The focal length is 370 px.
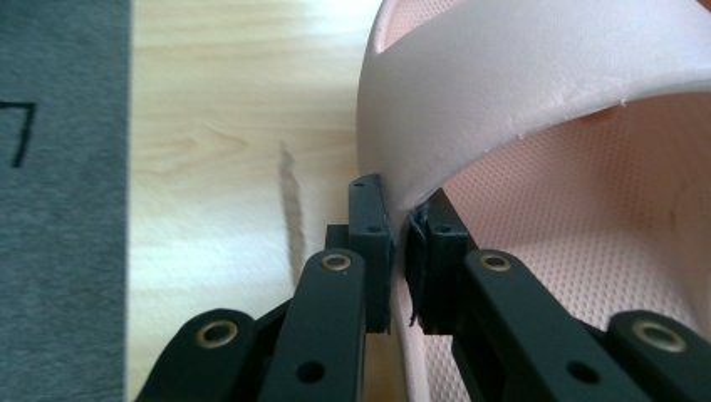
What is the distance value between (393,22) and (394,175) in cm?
9.1

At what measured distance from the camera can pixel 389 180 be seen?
0.101 metres

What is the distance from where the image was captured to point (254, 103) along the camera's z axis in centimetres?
20.0

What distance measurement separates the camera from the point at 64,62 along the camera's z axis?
88.6 cm

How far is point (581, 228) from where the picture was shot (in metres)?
0.175

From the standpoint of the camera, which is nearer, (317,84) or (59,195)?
(317,84)

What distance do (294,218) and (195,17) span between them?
0.446 feet

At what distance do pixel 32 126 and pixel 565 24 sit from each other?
1082mm

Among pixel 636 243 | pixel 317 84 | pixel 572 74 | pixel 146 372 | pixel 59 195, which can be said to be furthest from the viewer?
pixel 59 195

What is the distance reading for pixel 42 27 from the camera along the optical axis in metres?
0.906

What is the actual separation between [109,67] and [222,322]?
1093 millimetres

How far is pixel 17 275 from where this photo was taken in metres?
0.716

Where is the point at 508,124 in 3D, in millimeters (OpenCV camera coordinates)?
(34, -17, 81)

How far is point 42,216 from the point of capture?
760 millimetres

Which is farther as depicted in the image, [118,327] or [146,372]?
[118,327]

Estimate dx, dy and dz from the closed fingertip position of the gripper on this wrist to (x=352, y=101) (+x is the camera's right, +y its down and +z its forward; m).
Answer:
(-0.011, -0.061, 0.104)

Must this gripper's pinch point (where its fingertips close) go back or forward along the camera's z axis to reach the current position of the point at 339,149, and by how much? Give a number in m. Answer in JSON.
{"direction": "forward", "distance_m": 0.091}

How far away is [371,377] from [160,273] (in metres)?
0.104

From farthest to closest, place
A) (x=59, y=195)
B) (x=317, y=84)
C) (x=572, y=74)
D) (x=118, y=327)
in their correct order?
(x=59, y=195)
(x=118, y=327)
(x=317, y=84)
(x=572, y=74)

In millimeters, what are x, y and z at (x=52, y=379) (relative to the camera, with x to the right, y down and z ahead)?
(-563, 331, 672)

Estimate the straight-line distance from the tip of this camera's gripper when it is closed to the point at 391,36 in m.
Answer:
0.085

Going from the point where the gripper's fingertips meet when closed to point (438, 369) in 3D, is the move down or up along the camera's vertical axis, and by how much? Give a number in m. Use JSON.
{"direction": "down", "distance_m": 0.056}

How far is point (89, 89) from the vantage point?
87.7 cm

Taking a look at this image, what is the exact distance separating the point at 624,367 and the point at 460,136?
0.177 ft

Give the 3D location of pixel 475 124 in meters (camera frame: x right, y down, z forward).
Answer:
(0.028, -0.018, 0.085)

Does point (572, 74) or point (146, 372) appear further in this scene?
point (146, 372)

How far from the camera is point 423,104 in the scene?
0.317 ft
